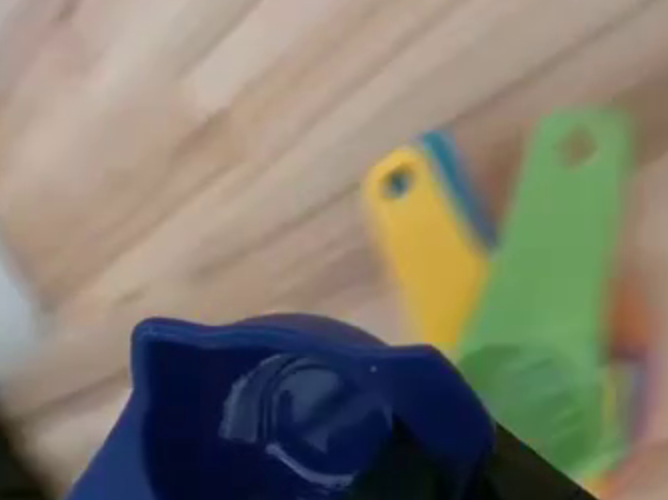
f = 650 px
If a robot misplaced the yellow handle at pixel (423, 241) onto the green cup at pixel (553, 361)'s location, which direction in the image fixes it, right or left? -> left
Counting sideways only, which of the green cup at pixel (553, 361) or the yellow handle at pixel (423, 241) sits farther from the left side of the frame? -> the green cup
